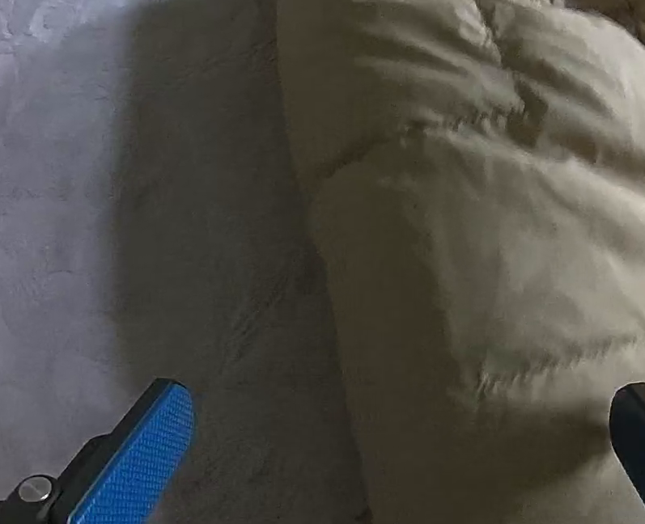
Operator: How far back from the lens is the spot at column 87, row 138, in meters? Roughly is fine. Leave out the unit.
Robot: 0.23
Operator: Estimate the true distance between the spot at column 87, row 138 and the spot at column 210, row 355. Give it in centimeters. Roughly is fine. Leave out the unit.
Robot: 13
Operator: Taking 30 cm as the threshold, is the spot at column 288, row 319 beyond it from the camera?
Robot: no
